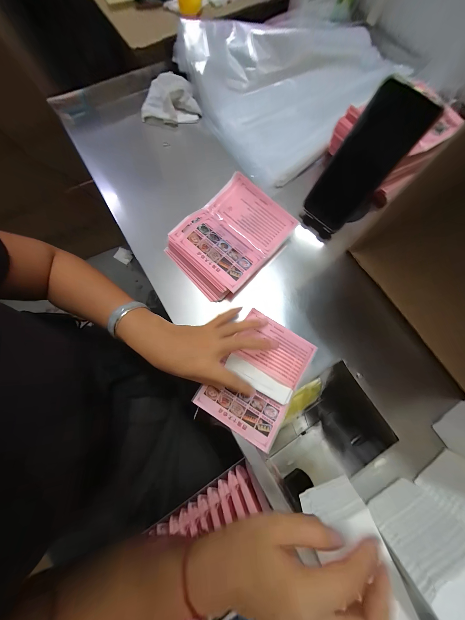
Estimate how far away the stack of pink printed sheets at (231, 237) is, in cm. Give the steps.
Opposite edges: (188, 278), (269, 197)
Real size: about 18.6 cm
Size in the image = sqrt((269 - 188)^2 + (278 - 197)^2) = 115 px
Focal length: about 200 px
Depth = focal length * real size / size in the image = 200 * 18.6 / 115 = 32.3 cm
